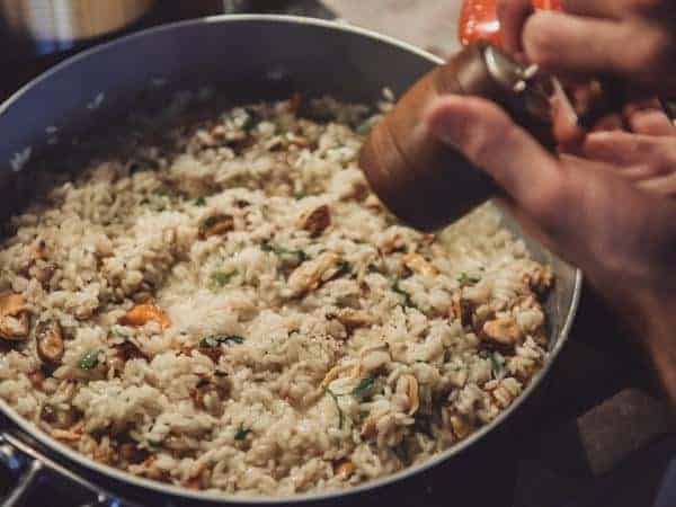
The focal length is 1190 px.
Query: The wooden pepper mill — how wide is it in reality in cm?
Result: 5.4 cm
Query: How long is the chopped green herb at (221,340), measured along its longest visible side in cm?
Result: 2.1 cm
